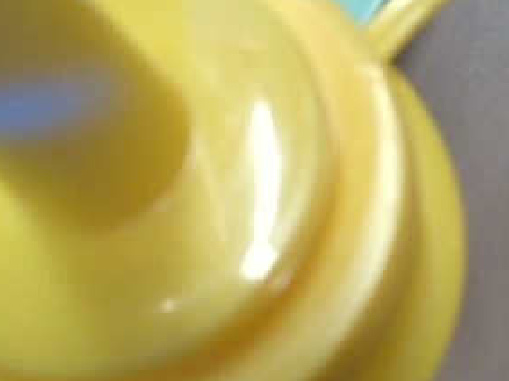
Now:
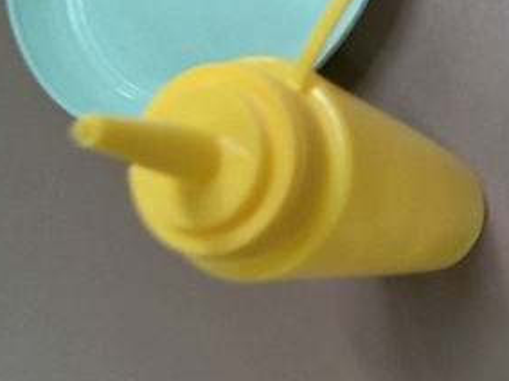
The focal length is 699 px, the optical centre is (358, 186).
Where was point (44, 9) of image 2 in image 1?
out of view
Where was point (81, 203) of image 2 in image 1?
out of view
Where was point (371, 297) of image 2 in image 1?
out of view
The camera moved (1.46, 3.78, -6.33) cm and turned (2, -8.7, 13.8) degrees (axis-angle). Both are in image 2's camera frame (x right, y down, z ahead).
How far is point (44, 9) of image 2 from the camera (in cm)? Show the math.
In image 1: out of view, so can't triangulate
Depth by eye ~ 33.0 cm
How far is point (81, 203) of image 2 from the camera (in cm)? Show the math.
In image 1: out of view, so can't triangulate
Depth by eye ~ 33.3 cm
